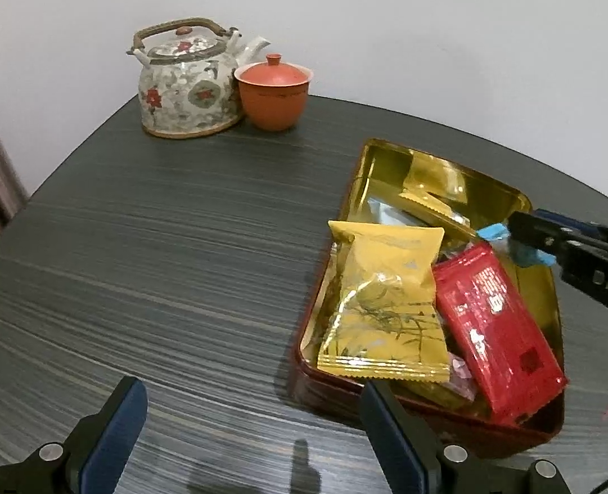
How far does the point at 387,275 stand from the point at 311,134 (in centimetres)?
28.2

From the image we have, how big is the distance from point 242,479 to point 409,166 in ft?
0.997

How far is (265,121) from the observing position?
1.300ft

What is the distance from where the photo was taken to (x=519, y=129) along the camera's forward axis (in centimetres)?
46.3

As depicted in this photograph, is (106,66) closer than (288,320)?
No

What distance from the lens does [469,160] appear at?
0.431 metres

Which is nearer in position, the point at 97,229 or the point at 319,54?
the point at 97,229

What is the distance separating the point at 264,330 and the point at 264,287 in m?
0.037

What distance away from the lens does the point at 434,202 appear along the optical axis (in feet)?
0.929

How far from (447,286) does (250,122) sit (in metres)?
0.333

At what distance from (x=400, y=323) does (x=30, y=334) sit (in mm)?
263

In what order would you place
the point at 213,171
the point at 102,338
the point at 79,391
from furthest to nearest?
the point at 213,171 → the point at 102,338 → the point at 79,391

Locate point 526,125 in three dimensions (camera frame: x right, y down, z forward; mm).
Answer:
(365, -204, 454)

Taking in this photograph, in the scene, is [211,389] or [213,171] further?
[213,171]

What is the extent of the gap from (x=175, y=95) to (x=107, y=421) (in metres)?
0.366

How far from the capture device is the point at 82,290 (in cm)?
23.5

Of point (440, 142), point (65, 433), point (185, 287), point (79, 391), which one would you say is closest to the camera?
point (65, 433)

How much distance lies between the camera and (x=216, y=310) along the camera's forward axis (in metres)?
0.238

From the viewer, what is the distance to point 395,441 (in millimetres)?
83

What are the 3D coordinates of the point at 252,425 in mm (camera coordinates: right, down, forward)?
(-28, 105, 186)

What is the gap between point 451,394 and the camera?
0.597 feet

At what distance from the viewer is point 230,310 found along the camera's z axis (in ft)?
0.784

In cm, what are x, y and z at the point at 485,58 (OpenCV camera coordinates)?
(27.2, -27.8, 40.3)
